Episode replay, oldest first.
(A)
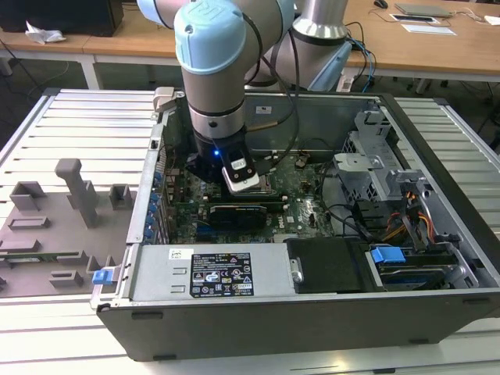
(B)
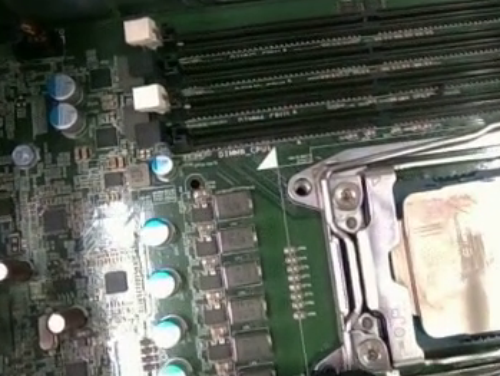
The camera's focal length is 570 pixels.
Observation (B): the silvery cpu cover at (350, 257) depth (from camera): 0.167 metres
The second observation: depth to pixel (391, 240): 0.165 metres
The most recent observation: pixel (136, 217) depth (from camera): 0.175 metres
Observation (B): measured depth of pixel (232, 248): 0.166 metres
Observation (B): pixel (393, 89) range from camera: 0.176 metres
